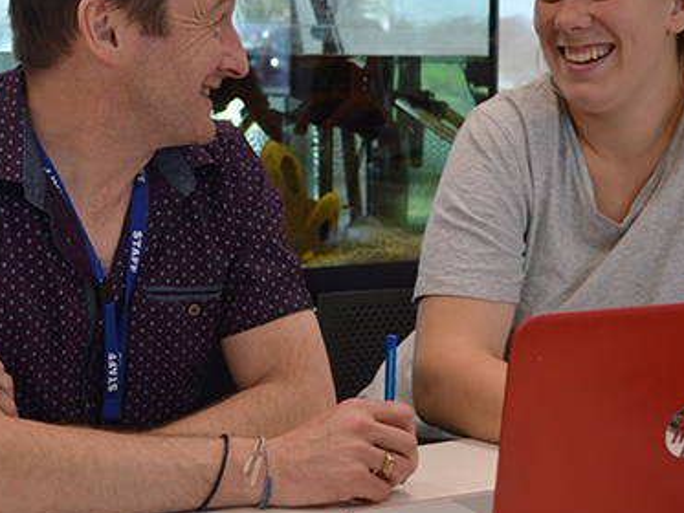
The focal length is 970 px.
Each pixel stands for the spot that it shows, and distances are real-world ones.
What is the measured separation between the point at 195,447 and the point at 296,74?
74.2 inches

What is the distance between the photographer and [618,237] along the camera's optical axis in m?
1.68

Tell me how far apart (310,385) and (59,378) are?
1.21ft

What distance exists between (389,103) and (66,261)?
68.1 inches

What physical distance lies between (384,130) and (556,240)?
1377 mm

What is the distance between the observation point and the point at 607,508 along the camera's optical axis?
2.76 feet

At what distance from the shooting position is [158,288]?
1489 mm

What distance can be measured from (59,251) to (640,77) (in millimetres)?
1003

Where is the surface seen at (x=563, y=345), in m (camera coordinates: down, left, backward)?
(0.07, -0.18, -0.78)

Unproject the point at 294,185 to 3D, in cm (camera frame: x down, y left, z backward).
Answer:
(-21, 14, -288)

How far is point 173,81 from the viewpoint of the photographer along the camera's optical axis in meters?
1.44

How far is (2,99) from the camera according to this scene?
143 cm

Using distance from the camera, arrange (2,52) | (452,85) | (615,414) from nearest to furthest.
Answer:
(615,414), (2,52), (452,85)

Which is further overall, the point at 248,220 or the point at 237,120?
the point at 237,120

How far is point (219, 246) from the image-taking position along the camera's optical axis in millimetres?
1567

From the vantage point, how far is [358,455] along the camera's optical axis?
1.14 m

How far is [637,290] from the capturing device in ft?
5.42

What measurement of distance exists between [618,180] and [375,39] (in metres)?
1.41

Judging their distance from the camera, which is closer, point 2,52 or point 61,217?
point 61,217

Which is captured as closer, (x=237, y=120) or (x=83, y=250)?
(x=83, y=250)

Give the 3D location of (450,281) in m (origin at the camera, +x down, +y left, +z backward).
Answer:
(0.04, -0.18, -1.60)

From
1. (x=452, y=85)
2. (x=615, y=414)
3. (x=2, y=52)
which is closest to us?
(x=615, y=414)

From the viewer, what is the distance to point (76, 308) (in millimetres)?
1413
